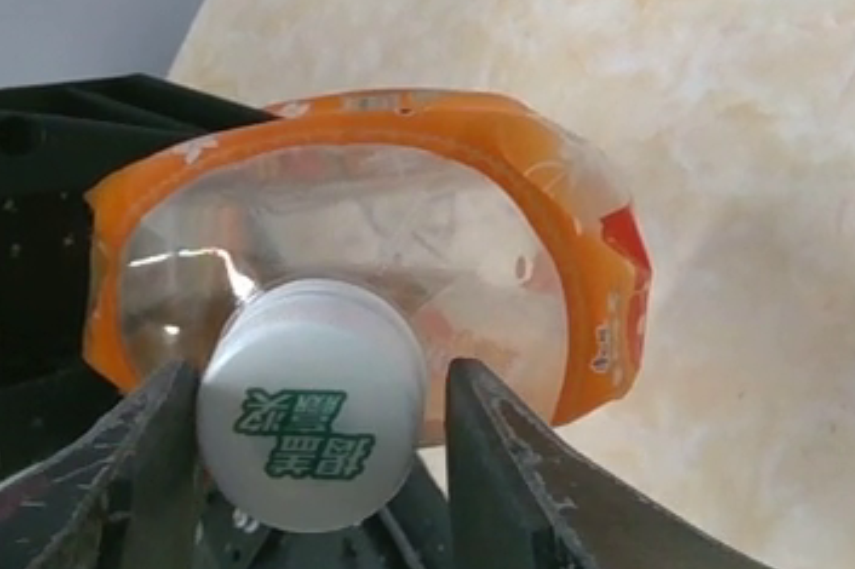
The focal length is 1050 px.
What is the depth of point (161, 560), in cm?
10.8
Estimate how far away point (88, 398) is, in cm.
21.6
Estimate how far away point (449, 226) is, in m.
0.178
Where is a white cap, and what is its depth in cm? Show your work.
Position in the image: (313, 374)
Edges: (290, 528), (331, 282)
Size in pixels = √((331 - 290)² + (528 - 282)²) = 249 px
True size ≈ 3.3 cm
Depth = focal length × true size / size in pixels = 1050 × 3.3 / 249 = 13.9 cm
